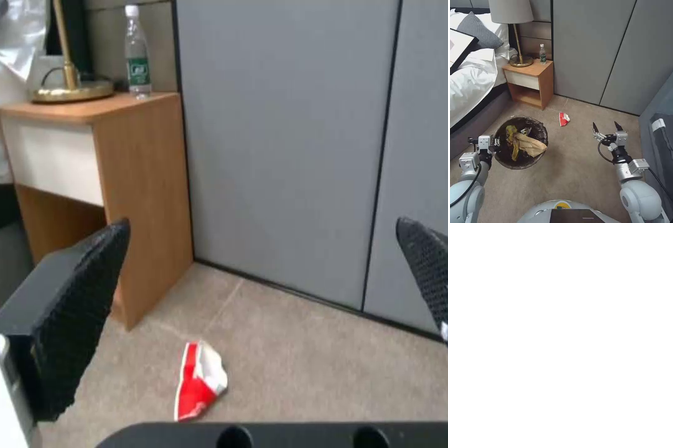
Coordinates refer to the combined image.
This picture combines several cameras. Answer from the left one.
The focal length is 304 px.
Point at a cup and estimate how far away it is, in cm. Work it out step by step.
Pixel: (201, 379)
Endpoints: (179, 378), (227, 386)
Span in the image = sqrt((227 - 179)^2 + (386 - 378)^2) = 49 px
Physical span ≈ 10.9 cm
Depth = focal length * physical span / span in the image = 304 * 10.9 / 49 = 67.6 cm
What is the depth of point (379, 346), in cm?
72.3
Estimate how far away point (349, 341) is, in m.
0.739
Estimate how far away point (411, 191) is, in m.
0.648
